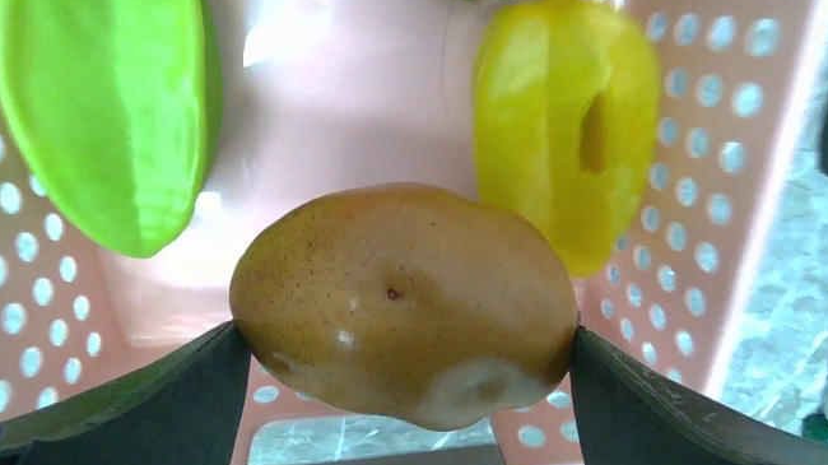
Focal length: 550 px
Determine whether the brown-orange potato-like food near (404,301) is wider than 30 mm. Yep
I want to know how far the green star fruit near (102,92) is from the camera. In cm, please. Maybe 13.7 cm.
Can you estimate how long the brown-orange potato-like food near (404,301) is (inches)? It comes to about 3.2 in.
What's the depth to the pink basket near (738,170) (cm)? I'd estimate 14.5 cm.
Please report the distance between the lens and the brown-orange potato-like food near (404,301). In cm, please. Estimated at 11.4 cm.
